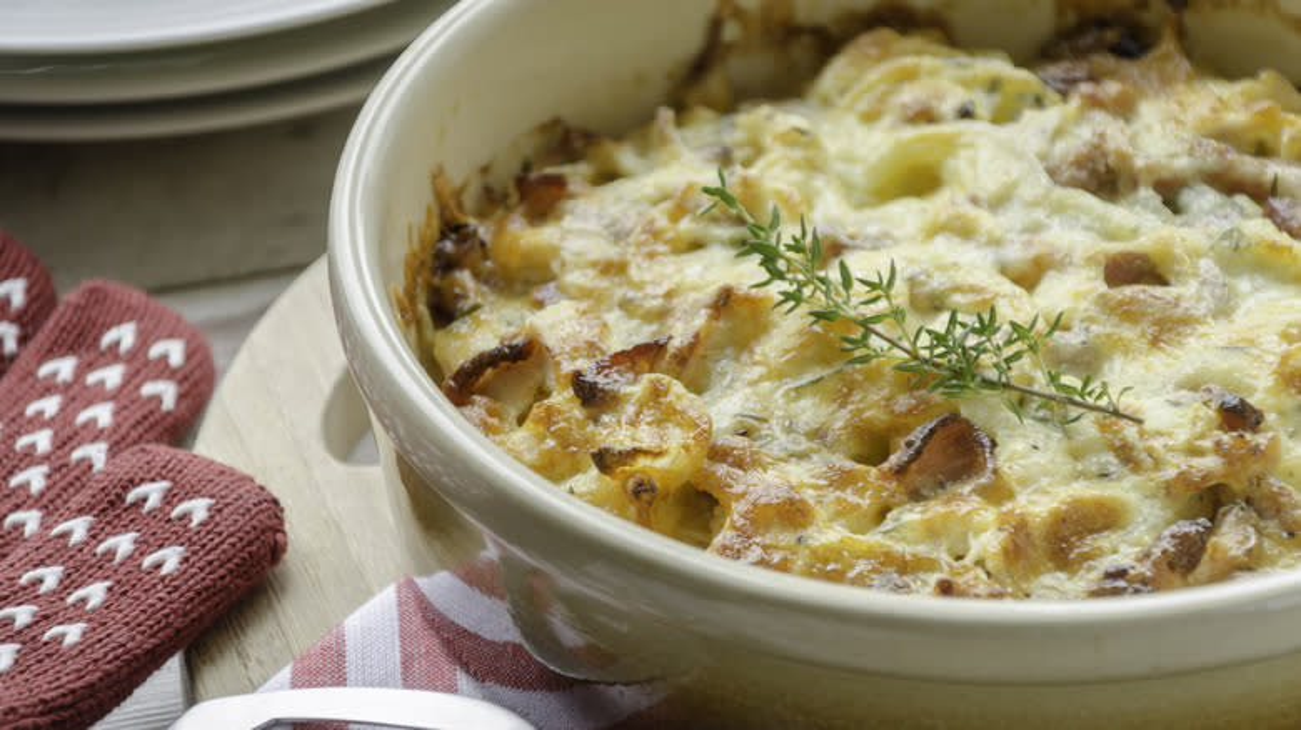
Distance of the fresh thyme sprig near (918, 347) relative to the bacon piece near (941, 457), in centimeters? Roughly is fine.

2 centimeters

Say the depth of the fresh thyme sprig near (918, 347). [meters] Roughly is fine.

0.41 meters

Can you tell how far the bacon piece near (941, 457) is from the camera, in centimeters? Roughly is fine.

40 centimeters

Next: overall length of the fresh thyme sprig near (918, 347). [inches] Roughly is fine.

4 inches

